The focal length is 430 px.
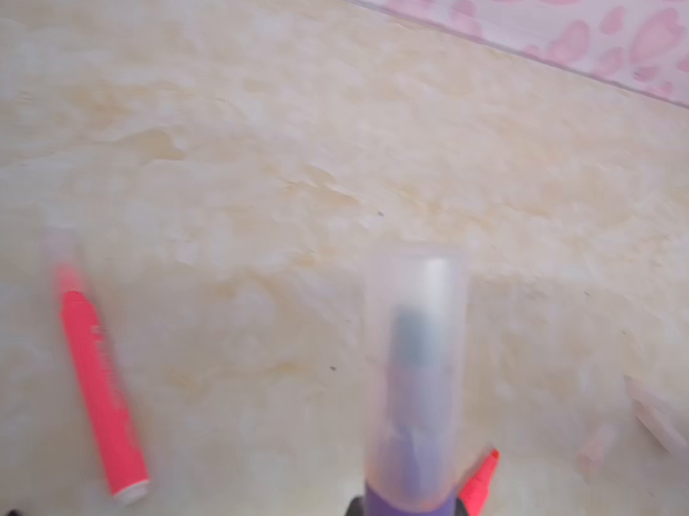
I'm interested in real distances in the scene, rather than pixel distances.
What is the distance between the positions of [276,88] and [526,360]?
0.290 m

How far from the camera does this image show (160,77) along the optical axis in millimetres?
349

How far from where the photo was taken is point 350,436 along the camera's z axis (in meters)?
0.254

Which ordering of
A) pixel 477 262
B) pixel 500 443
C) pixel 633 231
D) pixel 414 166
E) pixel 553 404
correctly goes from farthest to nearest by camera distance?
pixel 633 231
pixel 414 166
pixel 477 262
pixel 553 404
pixel 500 443

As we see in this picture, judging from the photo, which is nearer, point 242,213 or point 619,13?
point 242,213

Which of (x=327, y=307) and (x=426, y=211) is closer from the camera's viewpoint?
(x=327, y=307)

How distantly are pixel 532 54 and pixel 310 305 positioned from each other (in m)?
0.484

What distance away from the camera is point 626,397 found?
12.49 inches

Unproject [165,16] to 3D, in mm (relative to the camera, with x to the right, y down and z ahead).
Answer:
(-141, -182, 381)

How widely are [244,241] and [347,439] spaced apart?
138mm

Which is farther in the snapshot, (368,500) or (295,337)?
(295,337)

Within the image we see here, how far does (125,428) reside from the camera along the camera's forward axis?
0.729 feet

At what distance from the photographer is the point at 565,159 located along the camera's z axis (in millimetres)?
445

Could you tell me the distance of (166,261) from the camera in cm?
28.0

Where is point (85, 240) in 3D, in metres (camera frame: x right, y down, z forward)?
(-0.148, -0.009, 0.275)

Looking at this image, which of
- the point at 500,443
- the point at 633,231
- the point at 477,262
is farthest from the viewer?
the point at 633,231

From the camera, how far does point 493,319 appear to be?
1.050ft

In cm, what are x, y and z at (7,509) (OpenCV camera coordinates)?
(-14.6, 10.4, 20.7)

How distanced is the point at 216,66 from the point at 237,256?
0.539ft

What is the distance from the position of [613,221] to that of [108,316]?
0.448m

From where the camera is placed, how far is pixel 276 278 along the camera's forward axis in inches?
11.51

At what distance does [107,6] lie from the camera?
37.0 centimetres

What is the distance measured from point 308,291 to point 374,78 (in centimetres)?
22.9
